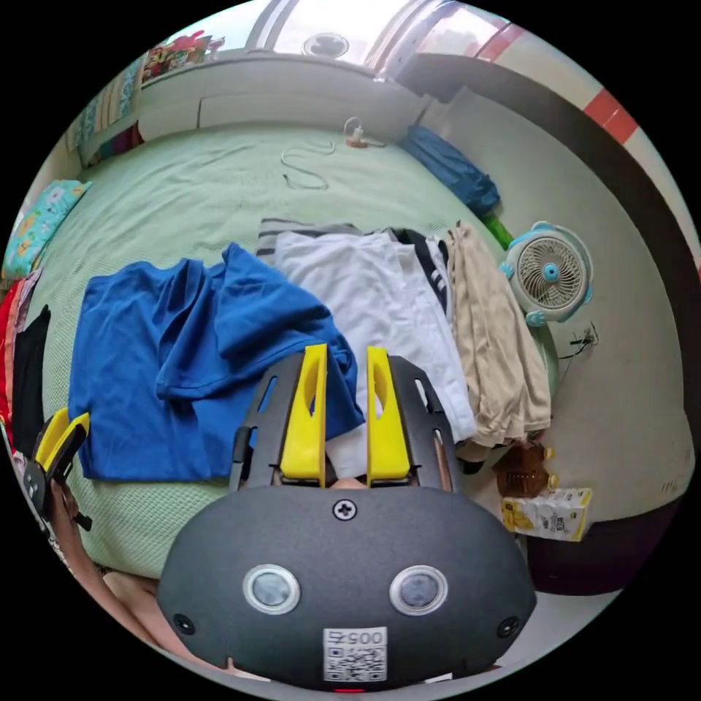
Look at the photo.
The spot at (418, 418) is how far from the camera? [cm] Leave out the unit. 7.5
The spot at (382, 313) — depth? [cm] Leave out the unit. 23.3
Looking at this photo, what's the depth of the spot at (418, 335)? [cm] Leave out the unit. 22.8
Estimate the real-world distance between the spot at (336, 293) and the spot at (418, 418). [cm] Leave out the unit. 17.7
